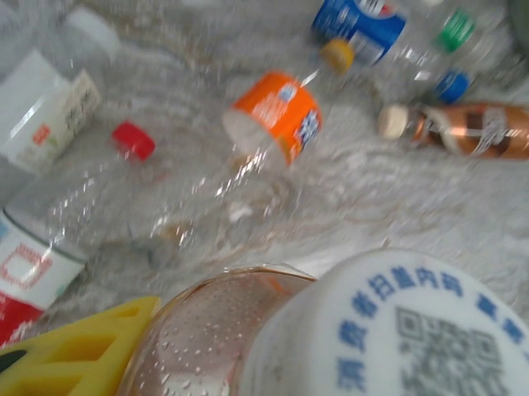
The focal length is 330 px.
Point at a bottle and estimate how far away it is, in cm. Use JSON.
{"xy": [43, 239], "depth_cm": 20.5}
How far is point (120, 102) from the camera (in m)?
0.290
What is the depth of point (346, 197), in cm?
32.3
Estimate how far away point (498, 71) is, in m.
0.399
